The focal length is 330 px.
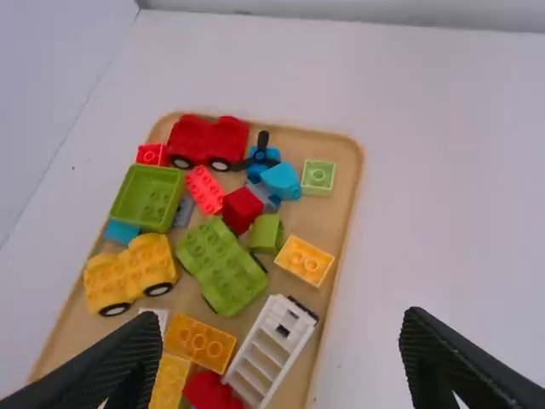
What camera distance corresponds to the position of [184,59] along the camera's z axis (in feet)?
1.577

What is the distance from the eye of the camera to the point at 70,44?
0.423 m

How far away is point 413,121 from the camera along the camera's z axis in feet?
1.243

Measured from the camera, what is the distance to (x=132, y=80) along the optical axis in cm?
48.0

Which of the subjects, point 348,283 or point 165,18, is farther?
point 165,18

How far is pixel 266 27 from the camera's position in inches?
18.90

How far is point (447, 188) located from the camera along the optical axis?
341mm

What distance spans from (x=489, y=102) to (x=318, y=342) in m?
0.324

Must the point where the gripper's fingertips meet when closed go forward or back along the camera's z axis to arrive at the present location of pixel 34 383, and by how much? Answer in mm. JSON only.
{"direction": "back", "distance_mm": 37}

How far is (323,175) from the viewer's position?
350 millimetres

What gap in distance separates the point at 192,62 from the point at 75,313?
14.04 inches

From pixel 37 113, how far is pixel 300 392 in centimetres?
43.5

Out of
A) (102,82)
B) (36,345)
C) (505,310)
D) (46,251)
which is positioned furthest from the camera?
(102,82)

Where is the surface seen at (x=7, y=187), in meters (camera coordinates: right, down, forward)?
(-0.322, -0.023, 0.388)

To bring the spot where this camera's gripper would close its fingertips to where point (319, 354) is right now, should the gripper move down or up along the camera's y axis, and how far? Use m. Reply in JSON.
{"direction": "down", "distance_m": 0.098}

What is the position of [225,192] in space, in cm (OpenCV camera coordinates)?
(-6.2, -1.7, 37.9)

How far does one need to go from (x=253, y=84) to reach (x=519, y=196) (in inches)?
13.05

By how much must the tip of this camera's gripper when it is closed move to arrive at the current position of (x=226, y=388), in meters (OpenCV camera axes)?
(-0.047, 0.122, 0.190)

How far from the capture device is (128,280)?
32.9 centimetres

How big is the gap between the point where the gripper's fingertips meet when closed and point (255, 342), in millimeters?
203

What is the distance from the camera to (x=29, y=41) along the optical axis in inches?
14.76

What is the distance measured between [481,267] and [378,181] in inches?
4.99

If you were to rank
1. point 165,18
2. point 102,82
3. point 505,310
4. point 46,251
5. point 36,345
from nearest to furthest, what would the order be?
point 505,310 → point 36,345 → point 46,251 → point 102,82 → point 165,18

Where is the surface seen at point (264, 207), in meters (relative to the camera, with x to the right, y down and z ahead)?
(-0.016, 0.000, 0.347)

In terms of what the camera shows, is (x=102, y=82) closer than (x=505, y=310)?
No

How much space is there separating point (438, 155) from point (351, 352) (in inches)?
8.78

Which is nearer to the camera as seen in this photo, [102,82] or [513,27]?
[513,27]
